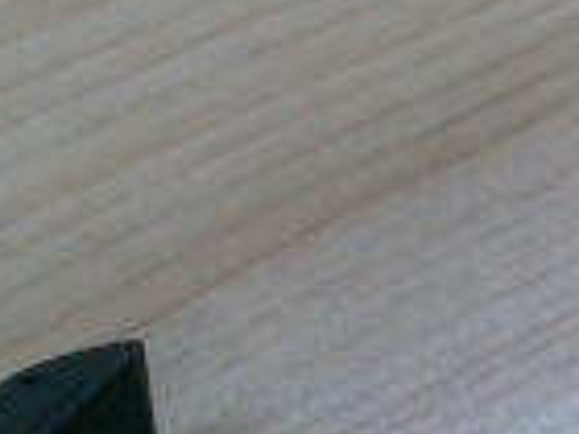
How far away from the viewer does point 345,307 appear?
0.129m

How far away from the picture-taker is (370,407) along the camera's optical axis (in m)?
0.120

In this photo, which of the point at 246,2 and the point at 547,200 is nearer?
the point at 547,200

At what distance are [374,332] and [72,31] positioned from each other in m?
0.076

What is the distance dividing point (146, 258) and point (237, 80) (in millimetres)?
34

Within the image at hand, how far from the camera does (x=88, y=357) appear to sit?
9.3 cm

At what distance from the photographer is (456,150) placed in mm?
139

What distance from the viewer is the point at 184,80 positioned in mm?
155

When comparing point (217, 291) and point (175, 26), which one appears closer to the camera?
point (217, 291)

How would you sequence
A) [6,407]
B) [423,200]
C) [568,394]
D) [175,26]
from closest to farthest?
[6,407] → [568,394] → [423,200] → [175,26]

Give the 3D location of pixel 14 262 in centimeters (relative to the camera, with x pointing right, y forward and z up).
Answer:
(-3.9, 14.3, -0.7)

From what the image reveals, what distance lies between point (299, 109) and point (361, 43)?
0.016 m

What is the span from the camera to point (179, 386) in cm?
12.8

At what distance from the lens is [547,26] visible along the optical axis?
0.149 metres

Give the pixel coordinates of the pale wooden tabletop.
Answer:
(490, 134)

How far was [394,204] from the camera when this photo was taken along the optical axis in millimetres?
136

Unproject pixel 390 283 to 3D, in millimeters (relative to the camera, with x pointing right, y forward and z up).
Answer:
(15, 129, -9)

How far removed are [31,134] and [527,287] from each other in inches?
3.20
